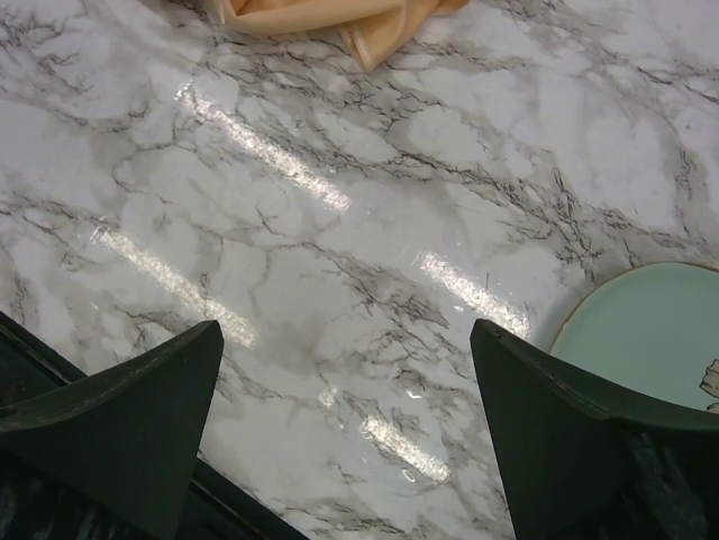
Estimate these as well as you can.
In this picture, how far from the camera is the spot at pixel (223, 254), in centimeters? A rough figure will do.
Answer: Looks like 37 centimeters.
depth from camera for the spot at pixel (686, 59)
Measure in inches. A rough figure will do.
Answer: I'd estimate 14 inches.
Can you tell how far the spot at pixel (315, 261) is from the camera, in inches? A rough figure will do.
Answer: 14 inches or so.
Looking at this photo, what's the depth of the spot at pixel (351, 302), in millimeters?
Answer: Estimated at 360 millimeters.
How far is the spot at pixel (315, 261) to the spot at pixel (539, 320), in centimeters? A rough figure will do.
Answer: It comes to 19 centimeters.
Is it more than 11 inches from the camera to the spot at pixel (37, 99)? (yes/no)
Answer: yes
